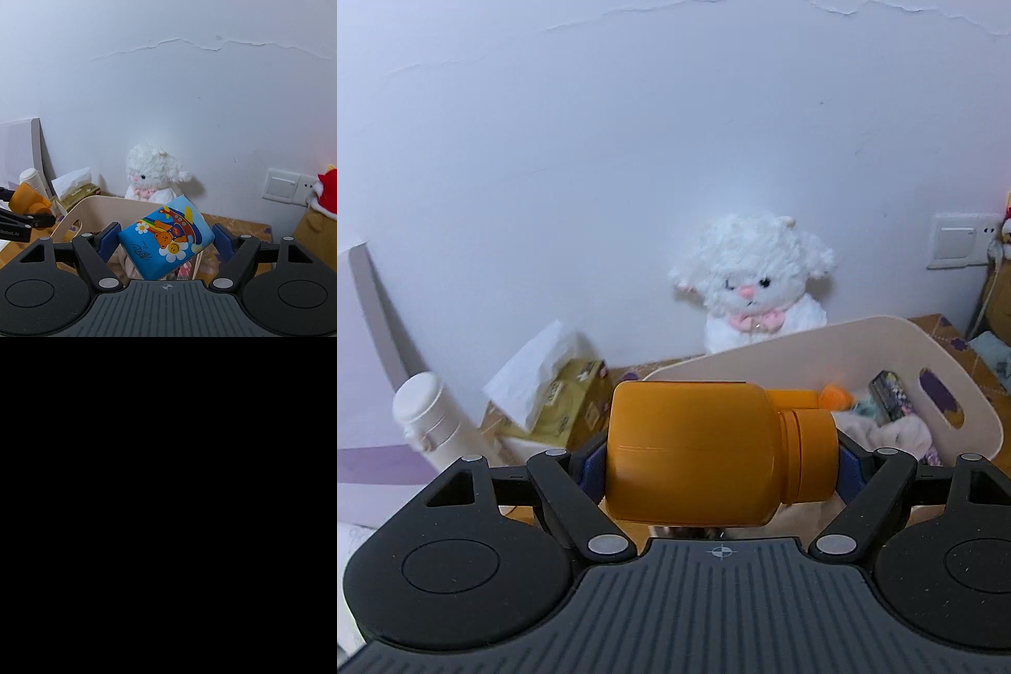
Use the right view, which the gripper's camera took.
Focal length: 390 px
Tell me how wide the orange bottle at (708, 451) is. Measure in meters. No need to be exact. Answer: Roughly 0.05 m
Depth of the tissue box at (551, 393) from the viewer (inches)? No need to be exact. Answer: Roughly 16 in
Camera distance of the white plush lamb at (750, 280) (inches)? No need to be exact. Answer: Roughly 14 in
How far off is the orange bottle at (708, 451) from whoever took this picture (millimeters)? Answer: Roughly 112 mm
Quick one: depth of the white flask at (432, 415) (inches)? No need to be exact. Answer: Roughly 10 in
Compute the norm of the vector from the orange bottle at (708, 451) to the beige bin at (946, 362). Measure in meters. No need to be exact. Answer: Roughly 0.31 m
